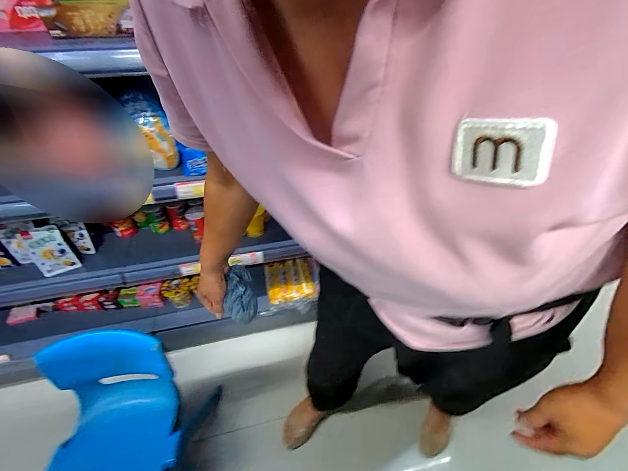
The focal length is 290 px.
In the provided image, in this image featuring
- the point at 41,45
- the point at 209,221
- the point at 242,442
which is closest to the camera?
the point at 209,221

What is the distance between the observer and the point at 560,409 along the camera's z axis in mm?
347

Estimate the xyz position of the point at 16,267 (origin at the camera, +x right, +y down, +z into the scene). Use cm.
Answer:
(-89.4, 9.5, 88.2)

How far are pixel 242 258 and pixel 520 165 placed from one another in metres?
0.91

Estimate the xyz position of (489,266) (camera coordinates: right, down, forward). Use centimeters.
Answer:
(10.7, 1.9, 18.0)

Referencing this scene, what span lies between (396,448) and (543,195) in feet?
5.06

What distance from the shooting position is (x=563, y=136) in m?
0.13

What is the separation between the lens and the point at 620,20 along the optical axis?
0.336 feet

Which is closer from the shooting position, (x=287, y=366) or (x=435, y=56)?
(x=435, y=56)

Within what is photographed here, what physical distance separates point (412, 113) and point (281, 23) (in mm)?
102

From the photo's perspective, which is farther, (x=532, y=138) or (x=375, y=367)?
(x=375, y=367)

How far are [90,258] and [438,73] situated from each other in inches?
43.87

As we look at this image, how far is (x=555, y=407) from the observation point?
0.35 meters

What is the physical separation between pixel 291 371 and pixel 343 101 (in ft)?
4.22

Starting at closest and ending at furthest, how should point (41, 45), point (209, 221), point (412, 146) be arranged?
point (412, 146)
point (209, 221)
point (41, 45)

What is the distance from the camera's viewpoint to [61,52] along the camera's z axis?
643mm

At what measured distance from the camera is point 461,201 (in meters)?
0.16

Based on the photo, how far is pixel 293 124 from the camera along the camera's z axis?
0.600 feet

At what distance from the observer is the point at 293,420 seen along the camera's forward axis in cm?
101.1

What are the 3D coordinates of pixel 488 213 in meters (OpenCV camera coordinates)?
(0.093, -0.012, 0.157)

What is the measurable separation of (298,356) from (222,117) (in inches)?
48.45

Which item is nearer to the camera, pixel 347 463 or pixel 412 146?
pixel 412 146

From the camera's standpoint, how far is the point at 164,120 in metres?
0.73
